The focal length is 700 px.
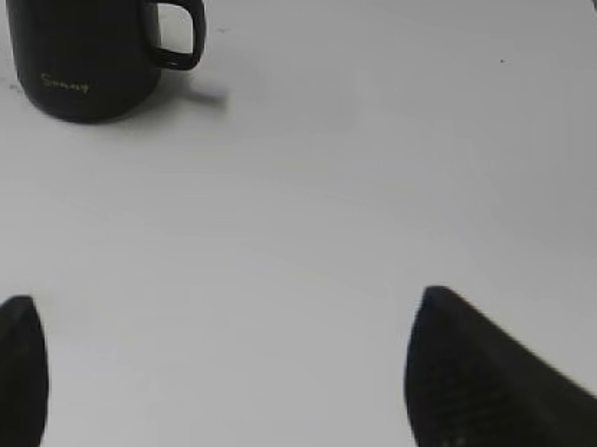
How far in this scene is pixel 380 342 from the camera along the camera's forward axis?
1.163 feet

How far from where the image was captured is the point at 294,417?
32.5 cm

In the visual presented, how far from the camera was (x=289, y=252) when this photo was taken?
0.378m

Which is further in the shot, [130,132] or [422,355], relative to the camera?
[130,132]

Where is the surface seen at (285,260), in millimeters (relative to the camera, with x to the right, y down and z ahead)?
(-7, 20, 375)

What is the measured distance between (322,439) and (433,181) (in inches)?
6.76

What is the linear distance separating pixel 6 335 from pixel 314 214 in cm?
30.2

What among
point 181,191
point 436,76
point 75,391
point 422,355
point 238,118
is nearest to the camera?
point 422,355

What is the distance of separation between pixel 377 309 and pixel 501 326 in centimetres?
6.3

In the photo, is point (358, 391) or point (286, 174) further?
point (286, 174)

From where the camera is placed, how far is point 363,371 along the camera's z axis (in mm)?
344

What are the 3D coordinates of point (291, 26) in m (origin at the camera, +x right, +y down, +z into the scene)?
(-0.005, -0.138, 0.492)

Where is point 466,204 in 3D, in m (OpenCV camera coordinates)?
(0.096, -0.011, 0.415)

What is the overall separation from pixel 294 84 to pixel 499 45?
15.6 centimetres

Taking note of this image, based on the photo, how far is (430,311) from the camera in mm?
113

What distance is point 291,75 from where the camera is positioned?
462mm

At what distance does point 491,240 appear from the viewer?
15.83 inches

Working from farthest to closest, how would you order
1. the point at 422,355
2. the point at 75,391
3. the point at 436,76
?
the point at 436,76
the point at 75,391
the point at 422,355

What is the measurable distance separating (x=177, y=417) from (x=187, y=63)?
205mm

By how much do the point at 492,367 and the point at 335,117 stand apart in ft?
1.178

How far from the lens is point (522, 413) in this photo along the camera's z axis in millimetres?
87

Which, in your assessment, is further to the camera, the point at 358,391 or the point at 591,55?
the point at 591,55

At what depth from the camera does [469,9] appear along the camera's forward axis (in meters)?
0.529
